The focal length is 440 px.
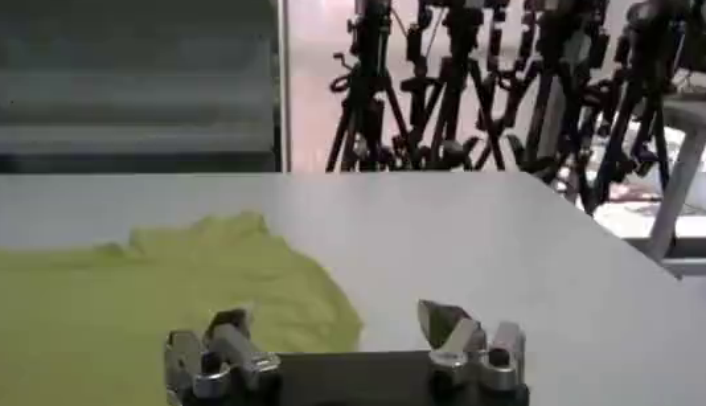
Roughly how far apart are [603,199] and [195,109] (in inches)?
51.48

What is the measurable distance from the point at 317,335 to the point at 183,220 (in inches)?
10.42

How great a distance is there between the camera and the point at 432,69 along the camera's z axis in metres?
1.297

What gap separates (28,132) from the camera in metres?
1.090

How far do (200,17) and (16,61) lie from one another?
23.03 inches

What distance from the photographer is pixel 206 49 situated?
1.352 m

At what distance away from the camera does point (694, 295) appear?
0.416 metres

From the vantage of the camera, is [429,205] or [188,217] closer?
[188,217]

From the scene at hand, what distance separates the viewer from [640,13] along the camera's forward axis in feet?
4.210

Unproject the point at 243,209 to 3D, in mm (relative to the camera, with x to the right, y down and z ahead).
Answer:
(-138, 9, 548)

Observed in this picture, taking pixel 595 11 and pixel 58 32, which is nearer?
pixel 595 11

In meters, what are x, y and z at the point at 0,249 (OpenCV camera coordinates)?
(-0.370, 0.048, 0.435)

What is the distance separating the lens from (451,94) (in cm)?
128.1

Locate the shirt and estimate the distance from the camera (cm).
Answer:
(74, 328), 32.8 cm

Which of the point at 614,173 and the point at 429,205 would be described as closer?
the point at 429,205

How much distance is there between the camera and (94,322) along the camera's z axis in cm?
33.8

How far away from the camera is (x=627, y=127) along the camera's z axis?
136.6cm

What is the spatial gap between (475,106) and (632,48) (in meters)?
0.450
